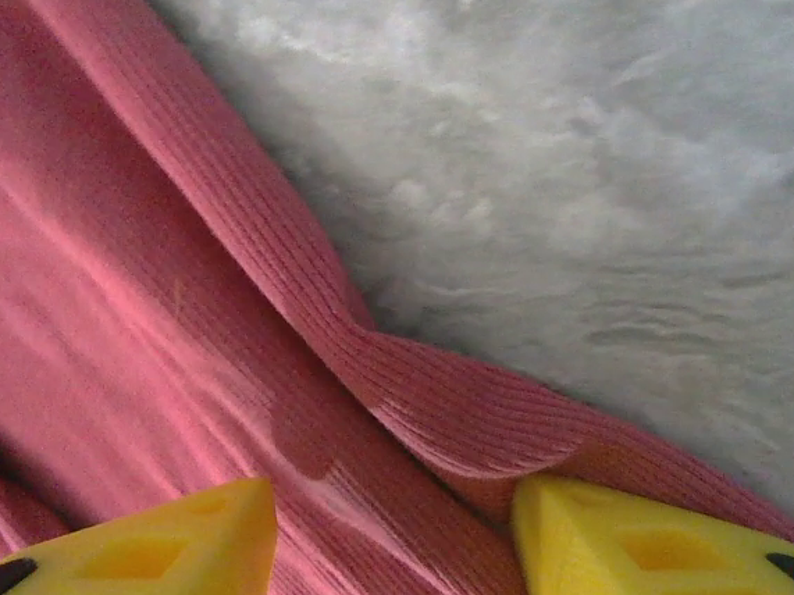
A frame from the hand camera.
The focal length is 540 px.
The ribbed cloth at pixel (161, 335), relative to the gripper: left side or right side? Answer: left
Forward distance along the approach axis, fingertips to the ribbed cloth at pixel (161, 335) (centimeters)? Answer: 1.9
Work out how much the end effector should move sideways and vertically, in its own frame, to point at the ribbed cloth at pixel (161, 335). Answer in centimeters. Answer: left: 4.4, up: 2.2
